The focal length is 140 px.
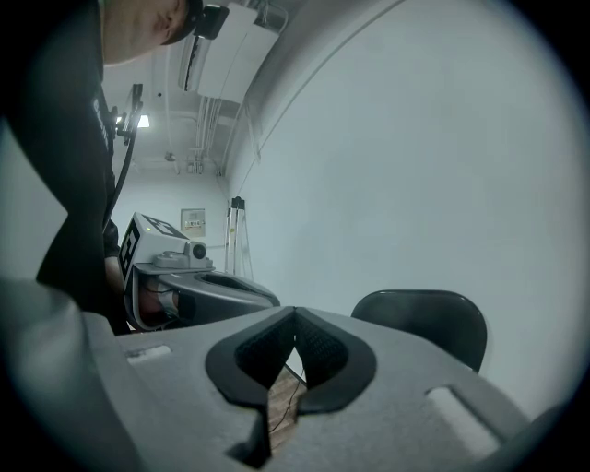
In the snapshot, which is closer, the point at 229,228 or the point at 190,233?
the point at 229,228

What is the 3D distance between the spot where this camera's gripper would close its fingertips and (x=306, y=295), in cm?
72.6

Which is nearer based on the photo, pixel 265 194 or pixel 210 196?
pixel 265 194

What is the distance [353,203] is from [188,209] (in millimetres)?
3178

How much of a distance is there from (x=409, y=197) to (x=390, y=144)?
0.19m

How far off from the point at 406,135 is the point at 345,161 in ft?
0.79

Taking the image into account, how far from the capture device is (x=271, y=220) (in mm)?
1090

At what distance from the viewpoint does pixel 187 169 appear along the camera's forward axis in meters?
2.41

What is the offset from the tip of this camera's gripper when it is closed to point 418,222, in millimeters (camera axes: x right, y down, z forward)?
(347, -93, 209)

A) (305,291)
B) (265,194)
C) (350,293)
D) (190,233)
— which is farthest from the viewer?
(190,233)

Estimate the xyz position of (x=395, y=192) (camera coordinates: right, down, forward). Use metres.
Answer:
(0.302, -0.136, 0.360)

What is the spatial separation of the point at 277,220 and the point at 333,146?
2.079ft

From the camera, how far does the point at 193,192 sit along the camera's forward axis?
254.3cm

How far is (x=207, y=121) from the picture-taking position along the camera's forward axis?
1475 mm

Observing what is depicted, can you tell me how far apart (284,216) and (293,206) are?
0.12 meters

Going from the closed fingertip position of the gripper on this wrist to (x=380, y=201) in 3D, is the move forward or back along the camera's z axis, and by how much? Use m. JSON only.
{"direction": "forward", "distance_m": 0.300}

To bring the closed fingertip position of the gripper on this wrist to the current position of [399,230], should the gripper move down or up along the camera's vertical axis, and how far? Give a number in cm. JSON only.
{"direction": "up", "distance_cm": 7.4}

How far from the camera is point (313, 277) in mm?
706

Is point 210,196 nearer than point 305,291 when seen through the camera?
No

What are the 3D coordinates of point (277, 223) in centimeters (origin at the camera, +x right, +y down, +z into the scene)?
(-13.6, -9.8, 100.3)

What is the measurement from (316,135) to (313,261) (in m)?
0.65

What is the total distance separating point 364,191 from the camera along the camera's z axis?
1.471 ft

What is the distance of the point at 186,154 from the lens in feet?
6.66

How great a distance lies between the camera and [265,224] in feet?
3.98

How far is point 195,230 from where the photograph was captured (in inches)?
97.28

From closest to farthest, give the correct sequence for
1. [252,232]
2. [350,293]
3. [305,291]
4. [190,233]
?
[350,293]
[305,291]
[252,232]
[190,233]

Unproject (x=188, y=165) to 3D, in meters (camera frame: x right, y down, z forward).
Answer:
(-2.296, -1.522, 2.325)
